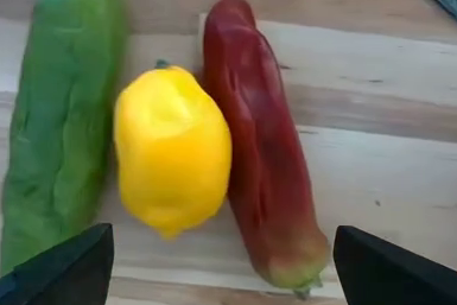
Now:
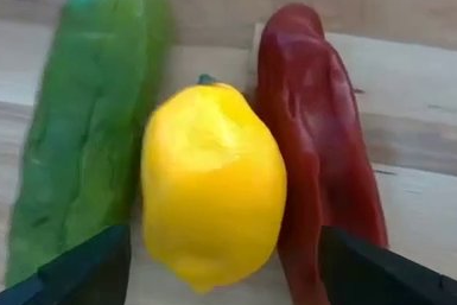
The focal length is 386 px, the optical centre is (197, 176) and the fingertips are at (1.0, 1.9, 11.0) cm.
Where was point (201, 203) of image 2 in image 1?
[165, 163]
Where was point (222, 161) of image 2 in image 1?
[180, 130]
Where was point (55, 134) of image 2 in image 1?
[38, 115]
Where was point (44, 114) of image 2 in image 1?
[26, 98]
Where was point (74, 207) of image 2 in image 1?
[59, 176]
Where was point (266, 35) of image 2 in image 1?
[208, 23]
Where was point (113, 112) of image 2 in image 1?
[87, 94]
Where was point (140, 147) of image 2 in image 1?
[112, 123]
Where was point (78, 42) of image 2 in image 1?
[53, 36]
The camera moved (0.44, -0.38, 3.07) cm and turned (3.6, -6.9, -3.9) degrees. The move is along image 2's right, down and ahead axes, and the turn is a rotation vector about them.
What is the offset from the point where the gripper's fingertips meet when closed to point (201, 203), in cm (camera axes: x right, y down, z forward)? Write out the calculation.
Same point in image 1: (165, 163)
Lens distortion: small
Corrected for the turn = (165, 163) rotated by (-3.6, 6.9, 3.9) degrees = (212, 187)
Disparity in y = 187 − 203 = -16 px
Pixels from centre = 187 − 176 = 11 px
Depth = (focal length × move down − pixels from centre × move ahead) ÷ disparity = (386 × (-0.38) − 11 × 3.07) ÷ (-16) = (-146.68 − 33.77) ÷ (-16) = -180.45 ÷ (-16) = 11.3 cm
Right of the camera = (x − centre x) × depth ÷ focal length = (201 − 197) × 11.3 ÷ 386 = 0.1 cm
Down from the camera = (y − centre y) × depth ÷ focal length = (203 − 176) × 11.3 ÷ 386 = 0.8 cm
From the fingertips = (right, down, depth) − fingertips = (0.1, 0.8, 11.3) − (1.0, 1.9, 11.0) = (-0.9, -1.1, 0.3) cm
Between the fingers? maybe
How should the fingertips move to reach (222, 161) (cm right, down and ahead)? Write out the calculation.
Same point in image 1: (180, 130)
Lens distortion: small
Corrected for the turn = (180, 130) rotated by (-3.6, 6.9, 3.9) degrees = (229, 155)
Disparity in x = 229 − 222 = 7 px, too small to triangulate
Depth by eye ≈ 10.7 cm
Right of the camera = (x − centre x) × depth ÷ focal length = (222 − 197) × 10.7 ÷ 386 = 0.7 cm
Down from the camera = (y − centre y) × depth ÷ focal length = (161 − 176) × 10.7 ÷ 386 = -0.4 cm
From the fingertips = (right, down, depth) − fingertips = (0.7, -0.4, 10.7) − (1.0, 1.9, 11.0) = (-0.3, -2.3, -0.3) cm
Between the fingers? no
